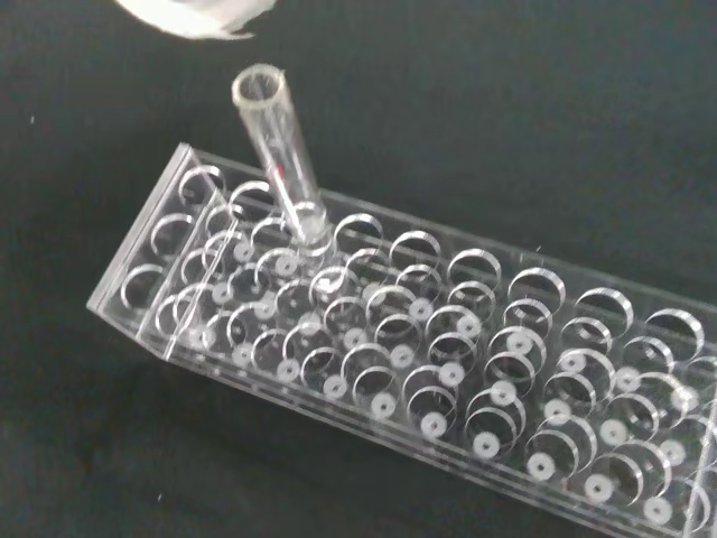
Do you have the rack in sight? Yes
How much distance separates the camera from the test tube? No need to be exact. 9 inches
